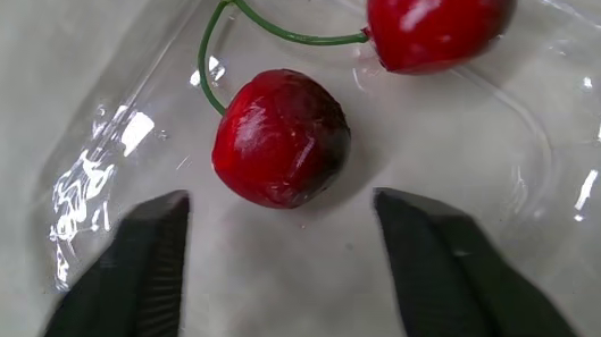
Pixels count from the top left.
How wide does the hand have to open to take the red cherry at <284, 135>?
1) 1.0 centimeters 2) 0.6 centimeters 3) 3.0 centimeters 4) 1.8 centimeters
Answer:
3
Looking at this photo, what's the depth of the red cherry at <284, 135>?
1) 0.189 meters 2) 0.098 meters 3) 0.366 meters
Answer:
2
